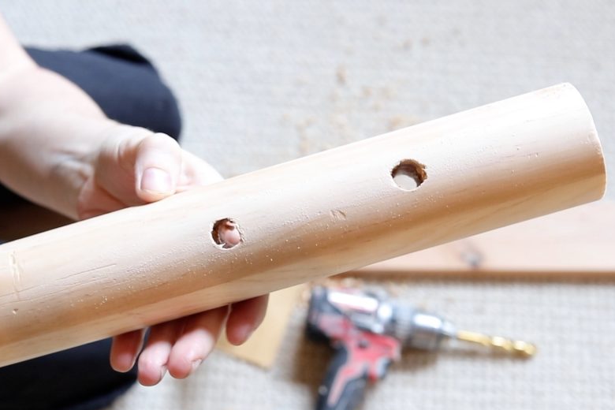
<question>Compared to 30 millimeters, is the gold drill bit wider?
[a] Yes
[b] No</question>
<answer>[b]</answer>
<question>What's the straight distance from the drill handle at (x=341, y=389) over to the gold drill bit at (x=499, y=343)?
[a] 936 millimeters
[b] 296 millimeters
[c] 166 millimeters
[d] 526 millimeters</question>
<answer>[c]</answer>
